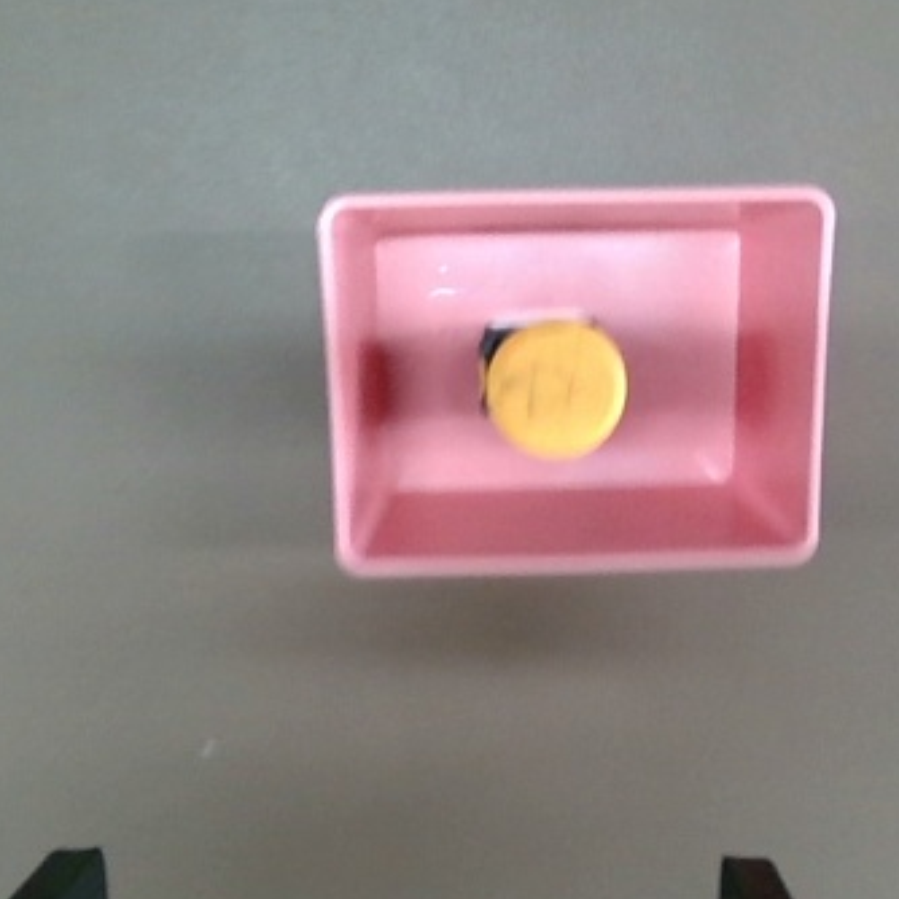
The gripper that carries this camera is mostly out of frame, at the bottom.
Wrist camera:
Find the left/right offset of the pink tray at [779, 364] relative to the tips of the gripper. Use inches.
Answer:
right by 4 inches
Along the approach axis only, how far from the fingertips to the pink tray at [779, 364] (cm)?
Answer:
18 centimeters
